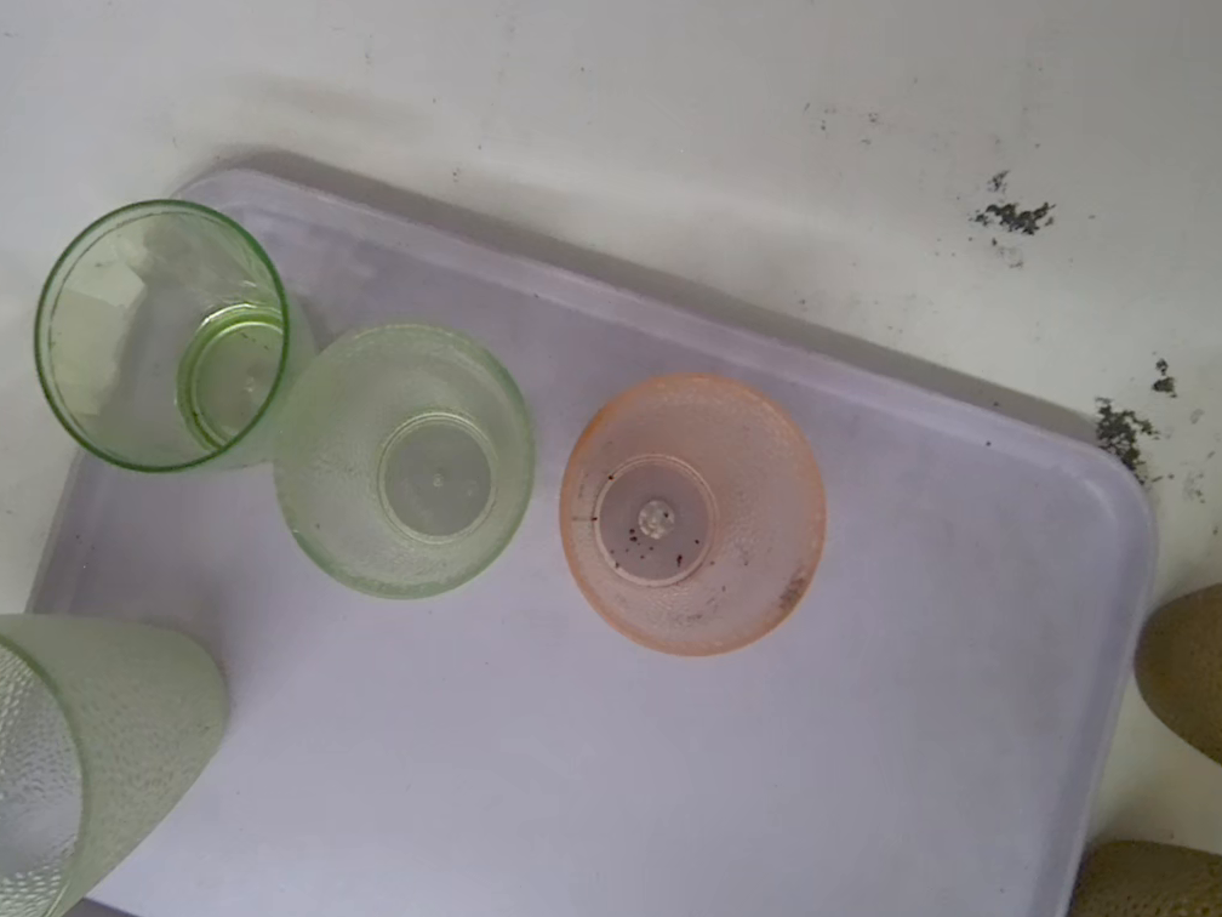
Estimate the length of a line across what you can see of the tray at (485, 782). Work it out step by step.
True size: about 38.6 cm
Edges: (57, 527), (1074, 864)
Size in pixels = sqrt((1074 - 57)^2 + (864 - 527)^2) = 1071 px
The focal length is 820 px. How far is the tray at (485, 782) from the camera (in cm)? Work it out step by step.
Depth = focal length * true size / size in pixels = 820 * 38.6 / 1071 = 29.6 cm
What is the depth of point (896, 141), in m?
0.31
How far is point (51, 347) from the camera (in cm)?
23.6
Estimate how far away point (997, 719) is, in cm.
29.7
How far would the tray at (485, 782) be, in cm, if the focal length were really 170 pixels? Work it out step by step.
Depth = focal length * true size / size in pixels = 170 * 38.6 / 1071 = 6.1 cm
